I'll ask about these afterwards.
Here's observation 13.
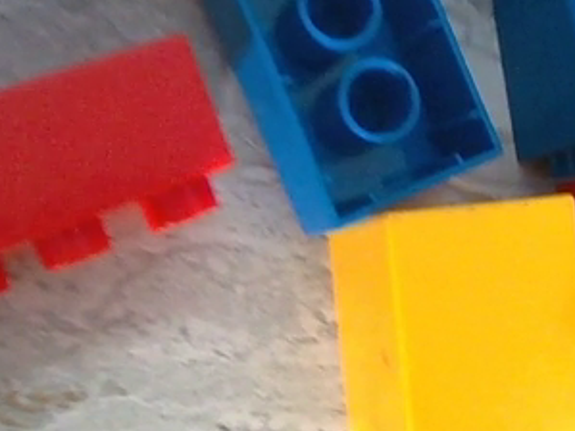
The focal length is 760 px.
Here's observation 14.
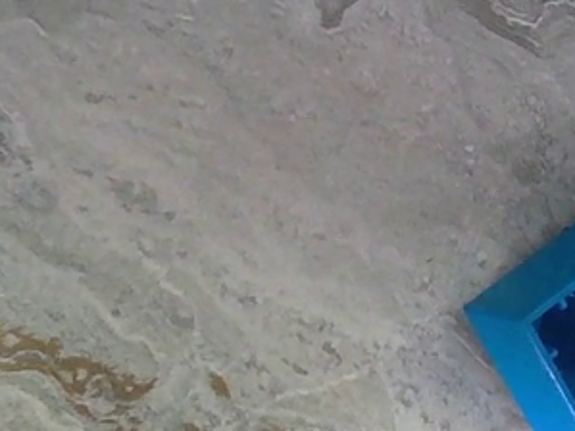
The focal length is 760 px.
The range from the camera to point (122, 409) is 0.12 m.
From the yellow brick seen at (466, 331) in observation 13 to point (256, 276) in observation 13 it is 0.04 m.
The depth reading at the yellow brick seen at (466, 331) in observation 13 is 0.11 m.
